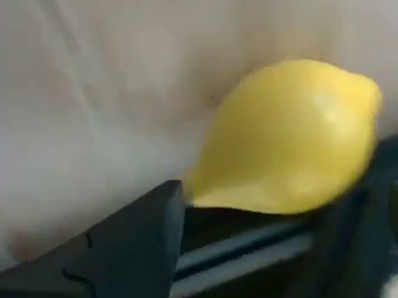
Q1. Looking at this photo, what's the depth of the yellow lemon near (x=286, y=137) in millimetres? Roughly is fine. Spell it out.
A1. One hundred six millimetres

Q2. Looking at this photo, what's the depth of point (x=293, y=195) in millimetres? Roughly is fine. Spell it out.
A2. One hundred eleven millimetres

Q3. Looking at this photo, what's the depth of point (x=78, y=281) in millimetres? Roughly is fine. Spell it out.
A3. Sixty millimetres

